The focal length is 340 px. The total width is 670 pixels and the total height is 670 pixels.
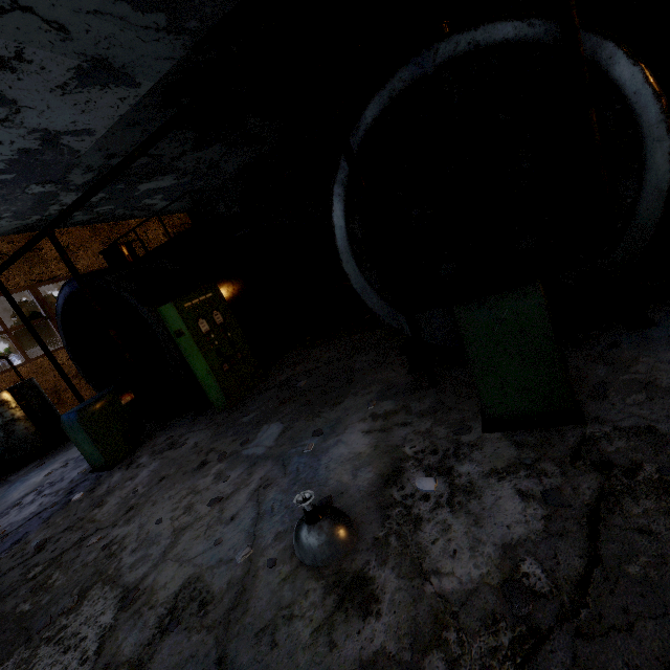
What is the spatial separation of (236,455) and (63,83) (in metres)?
7.65

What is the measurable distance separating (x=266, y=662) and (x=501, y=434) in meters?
2.60

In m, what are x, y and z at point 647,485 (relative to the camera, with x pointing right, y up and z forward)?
(2.12, -1.02, 2.27)

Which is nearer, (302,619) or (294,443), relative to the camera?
(302,619)

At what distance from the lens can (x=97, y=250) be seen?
47.4 ft

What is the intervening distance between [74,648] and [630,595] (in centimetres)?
429

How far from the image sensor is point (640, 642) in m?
1.62

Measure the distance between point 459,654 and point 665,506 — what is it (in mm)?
1579

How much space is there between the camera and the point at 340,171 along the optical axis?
14.1 feet

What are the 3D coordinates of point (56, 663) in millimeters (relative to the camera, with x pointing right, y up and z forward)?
(-2415, -2841, 2900)

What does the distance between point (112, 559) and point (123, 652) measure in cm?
148

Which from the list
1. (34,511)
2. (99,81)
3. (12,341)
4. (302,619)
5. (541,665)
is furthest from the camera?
(12,341)

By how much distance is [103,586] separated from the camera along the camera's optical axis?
3.55 m

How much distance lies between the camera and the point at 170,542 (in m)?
3.77

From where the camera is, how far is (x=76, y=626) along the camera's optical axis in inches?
126

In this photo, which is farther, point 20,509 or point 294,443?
point 20,509

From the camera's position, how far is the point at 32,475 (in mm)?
8367

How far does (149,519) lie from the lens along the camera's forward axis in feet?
14.4

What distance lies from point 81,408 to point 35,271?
930 centimetres

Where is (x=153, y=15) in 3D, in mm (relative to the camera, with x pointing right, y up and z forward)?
(-3122, 5497, 5758)

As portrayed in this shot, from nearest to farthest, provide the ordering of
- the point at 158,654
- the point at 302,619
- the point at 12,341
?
the point at 302,619 < the point at 158,654 < the point at 12,341

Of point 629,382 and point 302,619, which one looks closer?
point 302,619

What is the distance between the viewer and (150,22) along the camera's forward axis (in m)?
5.87
